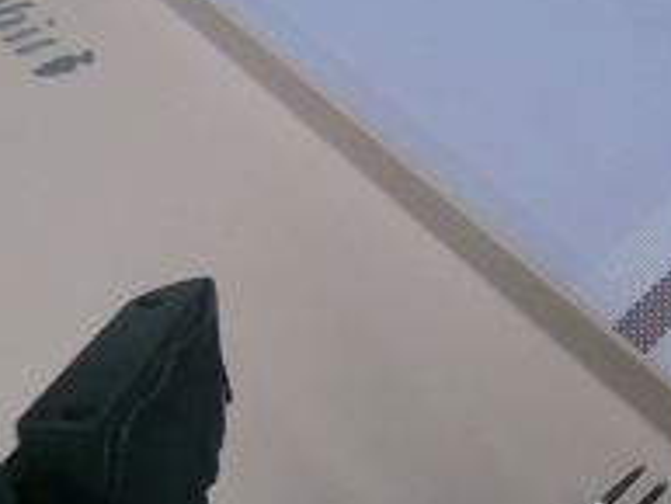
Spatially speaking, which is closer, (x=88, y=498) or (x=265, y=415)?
(x=88, y=498)

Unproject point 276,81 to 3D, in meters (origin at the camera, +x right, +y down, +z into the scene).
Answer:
(-0.018, -0.053, 0.243)

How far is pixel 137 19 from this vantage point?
0.270m

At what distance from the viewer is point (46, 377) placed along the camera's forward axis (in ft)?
0.674

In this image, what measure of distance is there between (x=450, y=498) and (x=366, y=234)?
7.8 cm

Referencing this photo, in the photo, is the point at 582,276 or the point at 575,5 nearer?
the point at 582,276

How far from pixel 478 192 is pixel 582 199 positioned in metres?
0.031

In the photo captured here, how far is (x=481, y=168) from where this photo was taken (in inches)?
9.18

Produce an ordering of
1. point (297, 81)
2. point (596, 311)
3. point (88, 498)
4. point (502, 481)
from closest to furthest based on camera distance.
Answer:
point (88, 498) → point (502, 481) → point (596, 311) → point (297, 81)

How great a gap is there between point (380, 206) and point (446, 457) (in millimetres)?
76

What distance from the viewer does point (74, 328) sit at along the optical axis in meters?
0.212

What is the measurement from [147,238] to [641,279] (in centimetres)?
14.3

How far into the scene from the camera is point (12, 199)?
0.235 metres

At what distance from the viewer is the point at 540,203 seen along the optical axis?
0.225m

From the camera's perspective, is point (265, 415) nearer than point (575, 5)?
Yes

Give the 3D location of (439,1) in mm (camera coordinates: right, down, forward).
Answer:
(38, -89, 271)

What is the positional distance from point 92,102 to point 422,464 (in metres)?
0.157

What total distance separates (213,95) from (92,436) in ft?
0.641

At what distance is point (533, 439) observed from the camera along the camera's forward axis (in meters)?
0.186

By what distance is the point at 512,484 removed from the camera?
181mm

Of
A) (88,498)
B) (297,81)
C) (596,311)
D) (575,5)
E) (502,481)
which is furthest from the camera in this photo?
(575,5)

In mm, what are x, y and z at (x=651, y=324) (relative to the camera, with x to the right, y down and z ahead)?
(88, 20, 202)

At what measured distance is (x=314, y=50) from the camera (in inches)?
10.38
